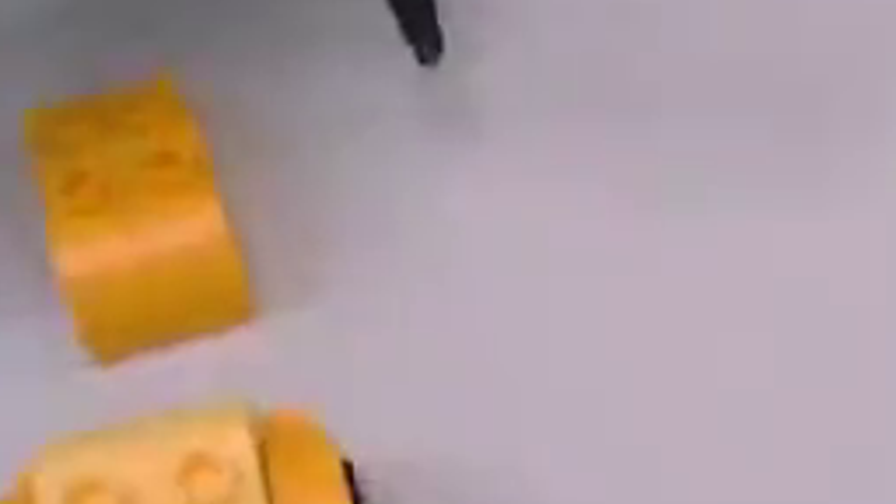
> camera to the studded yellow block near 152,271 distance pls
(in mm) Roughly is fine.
250 mm
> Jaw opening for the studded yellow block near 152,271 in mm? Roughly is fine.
30 mm
